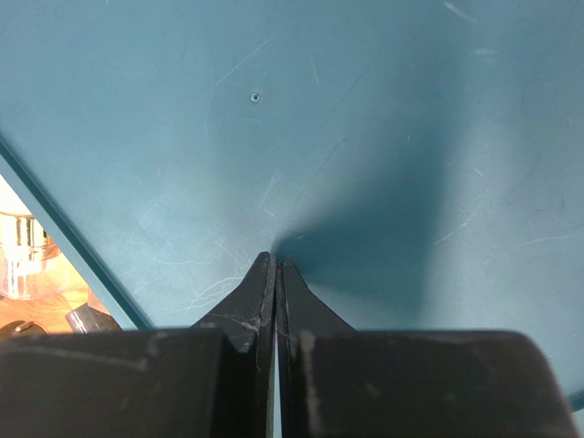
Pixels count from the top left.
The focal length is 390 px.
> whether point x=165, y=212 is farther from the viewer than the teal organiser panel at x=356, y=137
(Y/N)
Y.
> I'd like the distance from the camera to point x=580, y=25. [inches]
Approximately 4.6 inches.
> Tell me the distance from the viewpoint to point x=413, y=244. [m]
Approximately 0.146 metres.
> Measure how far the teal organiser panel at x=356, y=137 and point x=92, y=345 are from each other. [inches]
Approximately 4.9 inches.
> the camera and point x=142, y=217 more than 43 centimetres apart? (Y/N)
N.
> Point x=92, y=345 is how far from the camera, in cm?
Approximately 3.3 centimetres.
